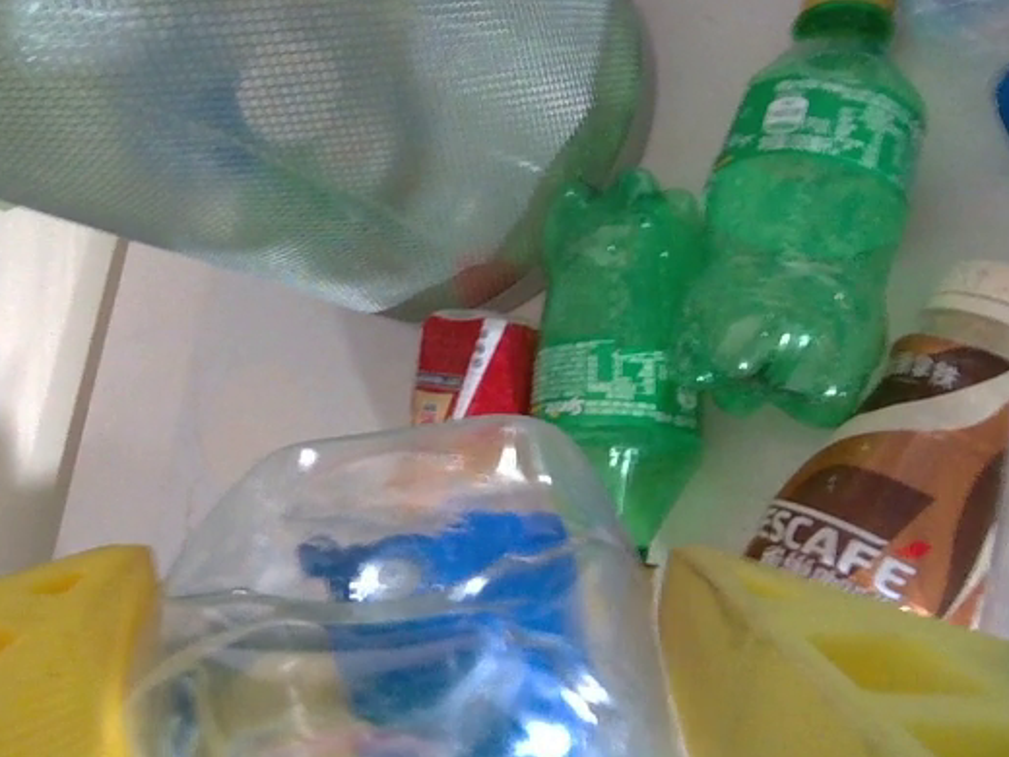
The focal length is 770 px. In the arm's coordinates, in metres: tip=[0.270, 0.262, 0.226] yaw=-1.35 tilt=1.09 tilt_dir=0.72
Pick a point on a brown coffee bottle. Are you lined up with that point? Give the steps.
Brown coffee bottle: pixel (872, 519)
Spot straight below the gripper: (412, 587)
Error right in the image ≈ 0.018 m
Error up in the image ≈ 0.026 m
Image right, in the arm's axes = (cos(yaw), sin(yaw)) = (cos(-1.35), sin(-1.35)) = (0.219, -0.976)
Image up, in the arm's axes = (-sin(yaw), cos(yaw)) = (0.976, 0.219)
Move = error right × image right + error up × image up = 0.018 × (0.219, -0.976) + 0.026 × (0.976, 0.219) = (0.029, -0.012) m
Goal = tip + move = (0.270, 0.262) + (0.029, -0.012) = (0.299, 0.250) m
Length of the move = √(0.029² + (-0.012)²) = 0.031 m
Lined up (within 0.02 m)? 0.031 ≥ 0.02, so no
